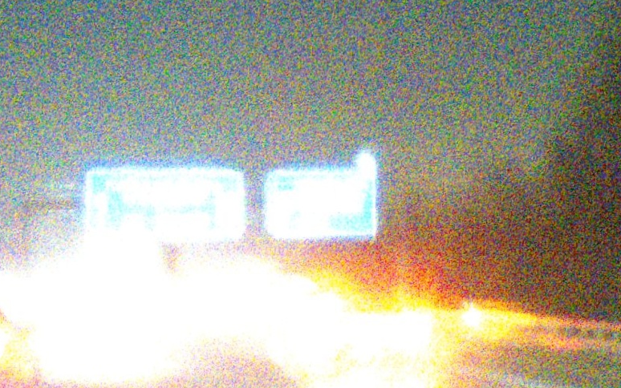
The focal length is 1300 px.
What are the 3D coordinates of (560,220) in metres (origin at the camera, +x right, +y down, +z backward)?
(6.19, 0.64, -32.20)

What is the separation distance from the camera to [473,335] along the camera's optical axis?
48.3 metres

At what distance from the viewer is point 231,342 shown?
77.1 meters

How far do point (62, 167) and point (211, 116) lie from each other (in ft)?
30.3

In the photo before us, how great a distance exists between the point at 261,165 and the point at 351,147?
5471mm

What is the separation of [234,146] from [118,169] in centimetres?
707

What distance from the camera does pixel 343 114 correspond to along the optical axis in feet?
255

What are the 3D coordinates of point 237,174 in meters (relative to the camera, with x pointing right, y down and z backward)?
(-4.34, -1.13, -77.63)

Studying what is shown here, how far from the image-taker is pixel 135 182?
3041 inches

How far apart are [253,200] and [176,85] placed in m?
7.86

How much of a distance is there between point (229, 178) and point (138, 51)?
347 inches

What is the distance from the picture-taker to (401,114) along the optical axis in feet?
255

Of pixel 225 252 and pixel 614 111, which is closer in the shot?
pixel 614 111

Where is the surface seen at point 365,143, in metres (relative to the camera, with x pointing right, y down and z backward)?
(3.29, -2.86, -78.16)

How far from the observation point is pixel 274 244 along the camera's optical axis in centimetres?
7745

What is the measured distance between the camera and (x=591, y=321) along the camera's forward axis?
31943 mm

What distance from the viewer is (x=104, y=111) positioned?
252ft

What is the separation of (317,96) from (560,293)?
46.9m

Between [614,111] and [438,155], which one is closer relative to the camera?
[614,111]

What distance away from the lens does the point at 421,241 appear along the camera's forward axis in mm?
77548
